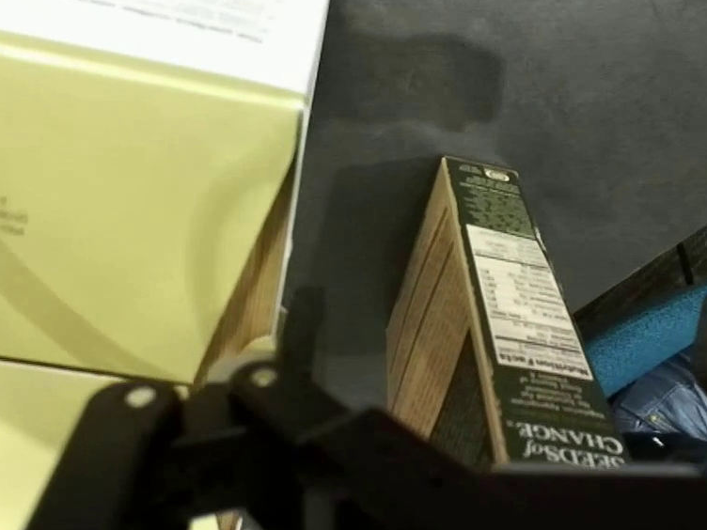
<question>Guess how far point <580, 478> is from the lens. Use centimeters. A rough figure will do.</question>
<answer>About 9 centimeters</answer>
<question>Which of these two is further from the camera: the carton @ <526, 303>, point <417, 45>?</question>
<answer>Point <417, 45></answer>
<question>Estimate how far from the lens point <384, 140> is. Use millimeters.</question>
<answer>About 296 millimeters</answer>
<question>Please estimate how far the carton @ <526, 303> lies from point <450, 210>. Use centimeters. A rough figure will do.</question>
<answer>About 6 centimeters</answer>
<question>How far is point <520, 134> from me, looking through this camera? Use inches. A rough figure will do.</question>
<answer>About 12 inches</answer>
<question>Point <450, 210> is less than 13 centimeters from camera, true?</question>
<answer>No</answer>
